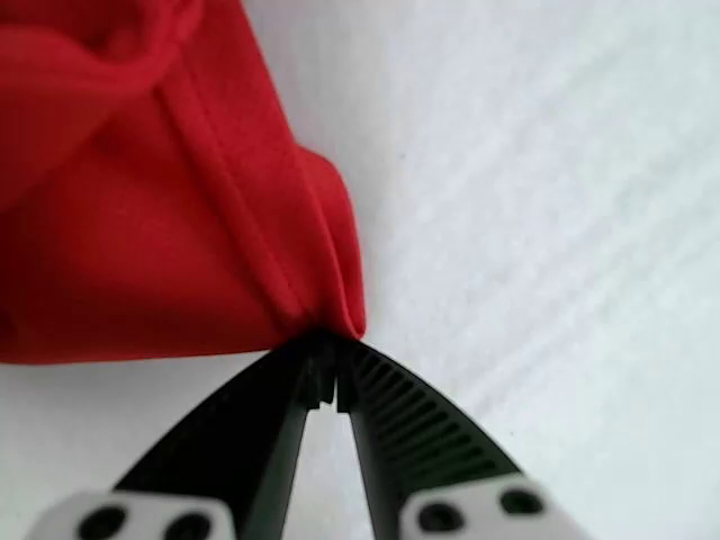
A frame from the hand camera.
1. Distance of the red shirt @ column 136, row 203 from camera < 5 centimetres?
No.
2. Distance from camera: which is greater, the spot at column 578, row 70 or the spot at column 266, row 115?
spot at column 578, row 70
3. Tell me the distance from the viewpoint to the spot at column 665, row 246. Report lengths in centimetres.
18.2
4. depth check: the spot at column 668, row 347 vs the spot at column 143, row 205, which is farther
spot at column 668, row 347
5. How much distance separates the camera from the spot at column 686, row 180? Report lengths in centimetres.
17.0
